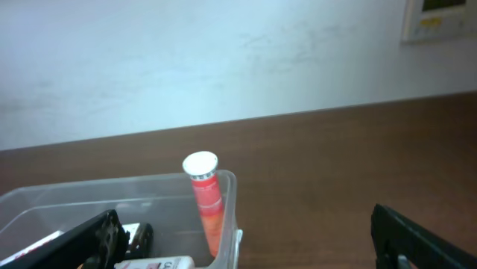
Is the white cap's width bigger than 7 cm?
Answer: no
